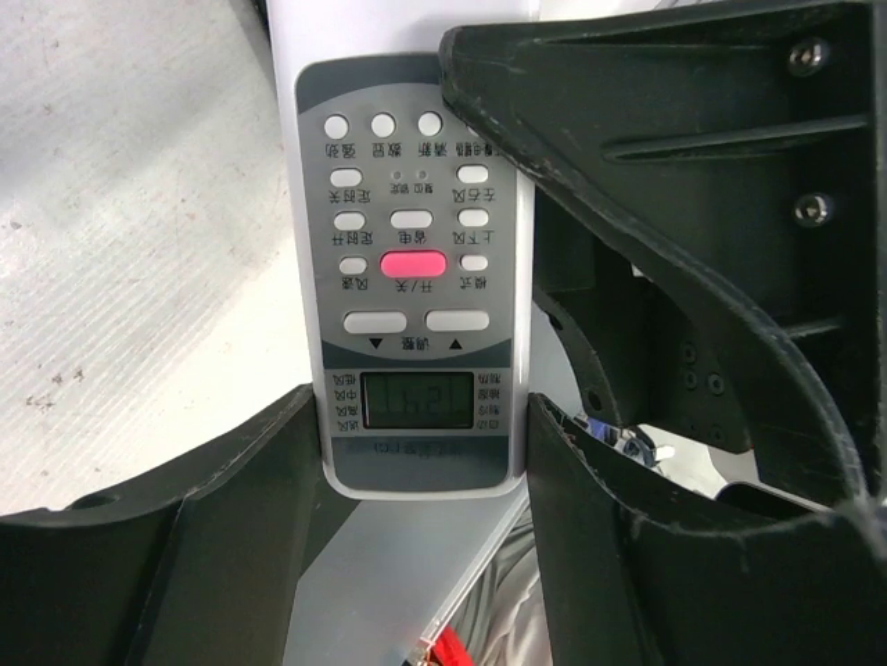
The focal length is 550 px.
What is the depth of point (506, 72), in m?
0.100
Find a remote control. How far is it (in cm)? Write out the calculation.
Pixel: (413, 235)
Endpoints: (412, 54), (417, 497)
Apparent size = √((417 − 412)² + (497 − 54)²) = 443 px
Real size ≈ 10.2 cm
Depth = focal length × real size ÷ apparent size = 550 × 10.2 ÷ 443 = 12.7 cm
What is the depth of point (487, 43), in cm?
9.9
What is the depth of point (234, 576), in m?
0.085
